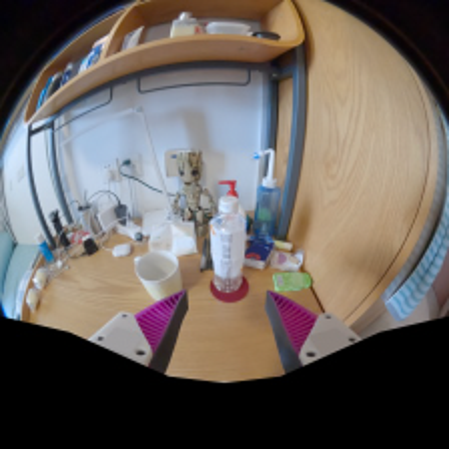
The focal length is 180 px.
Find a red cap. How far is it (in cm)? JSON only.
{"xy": [231, 185], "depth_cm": 37.2}
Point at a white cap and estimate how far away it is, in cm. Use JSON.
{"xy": [227, 205], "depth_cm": 25.9}
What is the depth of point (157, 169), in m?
0.47
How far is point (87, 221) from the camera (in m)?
0.45
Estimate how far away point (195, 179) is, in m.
0.43
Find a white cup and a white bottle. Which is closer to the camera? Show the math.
White cup: at (159, 273), depth ≈ 36.8 cm
White bottle: at (227, 235), depth ≈ 26.2 cm
Comparison: 26.2 < 36.8
Answer: white bottle
